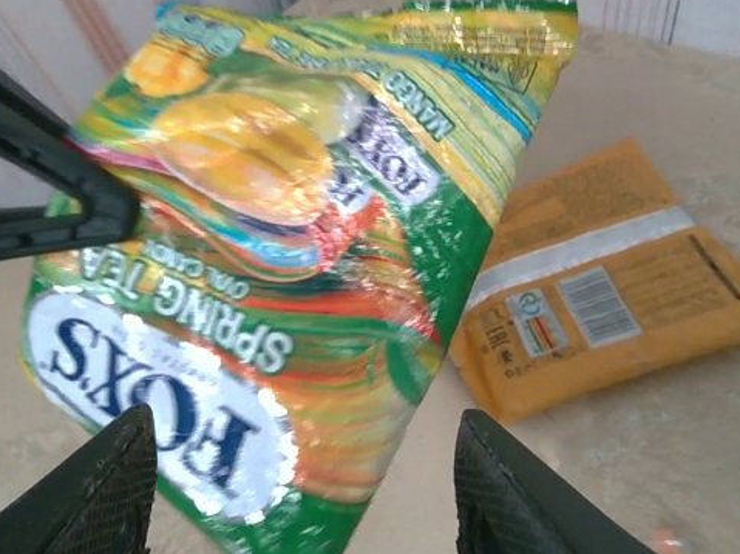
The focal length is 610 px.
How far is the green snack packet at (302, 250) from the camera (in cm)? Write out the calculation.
Real size ≈ 10.2 cm
Endpoints: (110, 170), (459, 316)
Apparent size = √((459 − 110)² + (316 − 170)²) = 378 px
Distance = focal length × real size ÷ apparent size = 610 × 10.2 ÷ 378 = 16.5 cm
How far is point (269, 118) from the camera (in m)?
0.159
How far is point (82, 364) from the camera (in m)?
0.180
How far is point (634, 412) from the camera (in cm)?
32.9
